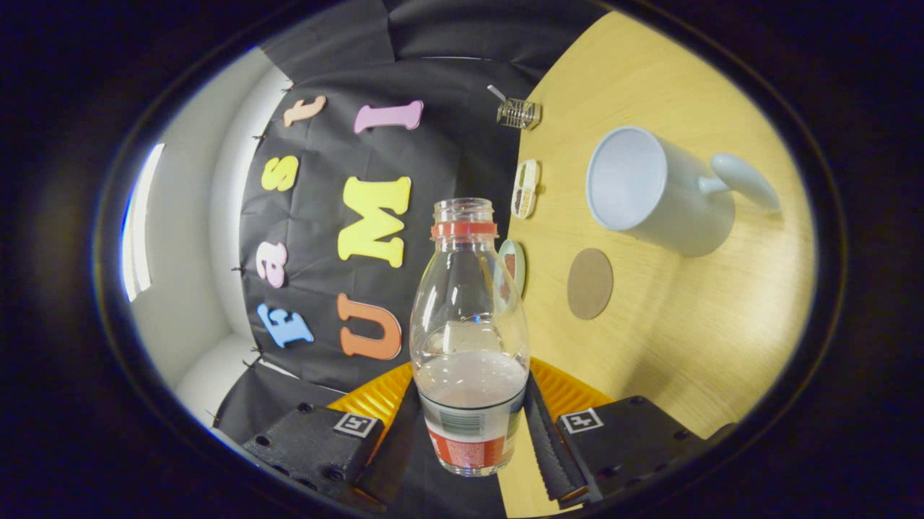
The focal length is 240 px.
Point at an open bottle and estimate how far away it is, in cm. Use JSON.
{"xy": [470, 339], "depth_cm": 9.7}
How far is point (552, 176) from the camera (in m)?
0.390
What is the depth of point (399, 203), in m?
0.771
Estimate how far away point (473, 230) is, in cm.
10.4
